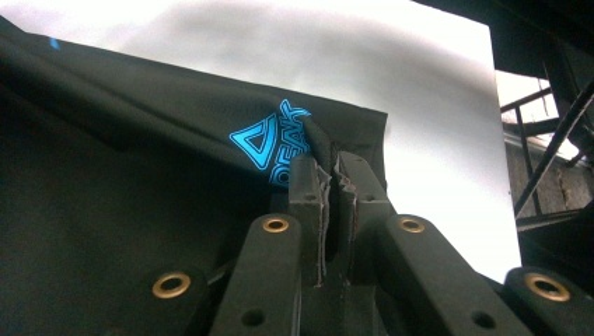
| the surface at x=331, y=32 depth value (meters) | 0.258 |
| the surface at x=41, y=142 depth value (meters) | 0.163 |
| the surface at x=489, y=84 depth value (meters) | 0.251 |
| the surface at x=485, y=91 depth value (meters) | 0.245 |
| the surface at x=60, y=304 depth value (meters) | 0.111 |
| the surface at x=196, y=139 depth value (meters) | 0.168 |
